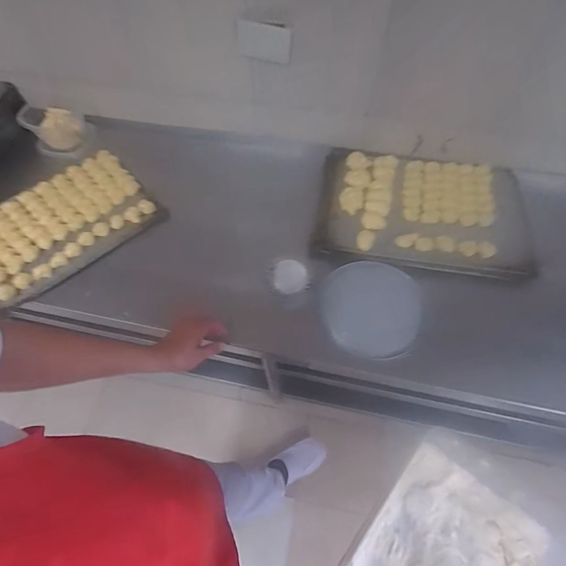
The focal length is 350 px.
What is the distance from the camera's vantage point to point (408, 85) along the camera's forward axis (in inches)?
34.19

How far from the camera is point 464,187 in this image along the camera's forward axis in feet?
2.906

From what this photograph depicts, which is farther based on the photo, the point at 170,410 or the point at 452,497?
the point at 170,410

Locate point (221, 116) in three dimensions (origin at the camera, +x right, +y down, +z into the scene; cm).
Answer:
(-18.8, -50.4, 107.1)

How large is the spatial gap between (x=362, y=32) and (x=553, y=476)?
158.1 centimetres

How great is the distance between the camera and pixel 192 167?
3.801 ft

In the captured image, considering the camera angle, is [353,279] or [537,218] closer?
[353,279]

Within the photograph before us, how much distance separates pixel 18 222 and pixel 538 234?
4.553 feet

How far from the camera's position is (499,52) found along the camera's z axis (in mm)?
783

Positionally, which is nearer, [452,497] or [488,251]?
[452,497]

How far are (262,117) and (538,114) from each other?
697mm

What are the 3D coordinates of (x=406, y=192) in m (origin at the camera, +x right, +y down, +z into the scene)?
(0.310, -0.226, 0.885)

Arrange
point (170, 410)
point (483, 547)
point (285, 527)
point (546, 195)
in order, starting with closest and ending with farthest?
point (483, 547)
point (546, 195)
point (285, 527)
point (170, 410)

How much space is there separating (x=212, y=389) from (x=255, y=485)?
52.8 cm

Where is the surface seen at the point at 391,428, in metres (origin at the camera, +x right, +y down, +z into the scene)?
(0.380, 0.508, 1.233)

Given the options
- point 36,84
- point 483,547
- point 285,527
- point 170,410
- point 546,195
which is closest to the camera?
point 483,547

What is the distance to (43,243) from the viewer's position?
863mm

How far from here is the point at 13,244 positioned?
0.860 meters

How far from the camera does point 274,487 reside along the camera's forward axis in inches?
43.77

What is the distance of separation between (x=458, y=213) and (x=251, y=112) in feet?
2.094

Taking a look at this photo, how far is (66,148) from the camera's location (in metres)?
1.043

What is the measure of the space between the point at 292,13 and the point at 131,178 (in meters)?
0.559

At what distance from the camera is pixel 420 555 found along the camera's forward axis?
21.44 inches
